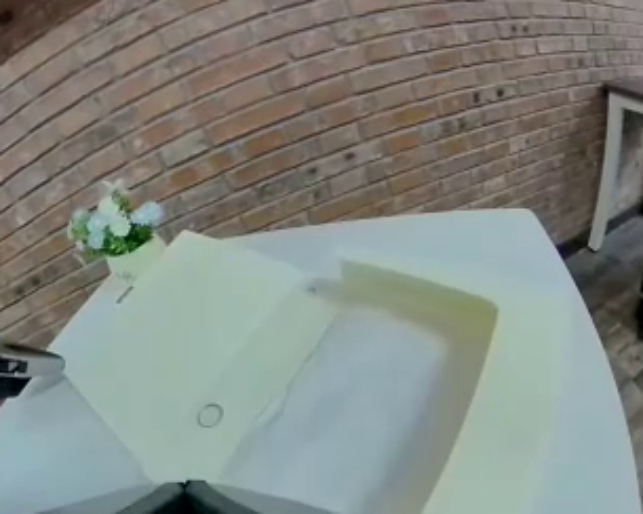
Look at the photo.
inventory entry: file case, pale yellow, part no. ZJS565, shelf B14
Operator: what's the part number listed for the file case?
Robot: the part number is ZJS565.
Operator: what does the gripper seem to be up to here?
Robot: it seems to be handling a pale yellow, folder-like case on a white table.
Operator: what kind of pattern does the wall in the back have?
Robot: rows of reddish-brown bricks
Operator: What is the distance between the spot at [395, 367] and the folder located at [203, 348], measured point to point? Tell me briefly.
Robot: The 3D distance between the spot at [395, 367] and the folder located at [203, 348] comes to 22.5 cm.
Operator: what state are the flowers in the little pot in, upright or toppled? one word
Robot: upright
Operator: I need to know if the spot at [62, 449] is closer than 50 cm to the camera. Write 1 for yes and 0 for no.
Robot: 1
